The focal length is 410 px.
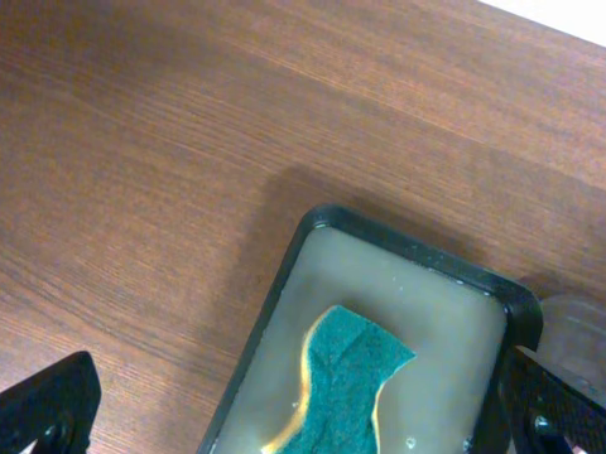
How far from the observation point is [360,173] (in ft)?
1.17

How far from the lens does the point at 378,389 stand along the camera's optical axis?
0.28 meters

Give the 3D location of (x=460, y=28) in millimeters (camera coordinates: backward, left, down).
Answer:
(-400, -155, -196)

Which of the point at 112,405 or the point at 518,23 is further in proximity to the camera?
the point at 518,23

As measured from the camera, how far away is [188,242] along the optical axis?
1.084ft

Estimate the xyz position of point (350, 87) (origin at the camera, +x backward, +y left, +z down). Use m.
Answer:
(-0.377, -0.044, -0.128)

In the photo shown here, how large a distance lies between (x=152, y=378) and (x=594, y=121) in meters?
0.45

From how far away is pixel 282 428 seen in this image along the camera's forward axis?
29.5 centimetres

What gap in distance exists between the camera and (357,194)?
0.35m

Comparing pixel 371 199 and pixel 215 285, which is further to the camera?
pixel 371 199

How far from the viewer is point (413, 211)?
349mm

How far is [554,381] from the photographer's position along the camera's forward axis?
0.252ft

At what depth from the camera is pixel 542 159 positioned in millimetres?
369

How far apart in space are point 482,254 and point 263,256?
0.18 metres

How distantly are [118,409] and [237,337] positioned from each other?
9.9cm

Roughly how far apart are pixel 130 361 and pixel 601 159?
439 mm

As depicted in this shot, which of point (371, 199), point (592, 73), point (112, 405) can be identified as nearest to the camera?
point (112, 405)

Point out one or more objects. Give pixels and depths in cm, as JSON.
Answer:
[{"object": "sponge", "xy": [347, 371], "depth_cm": 28.0}, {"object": "black tray", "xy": [404, 246], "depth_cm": 32.2}]
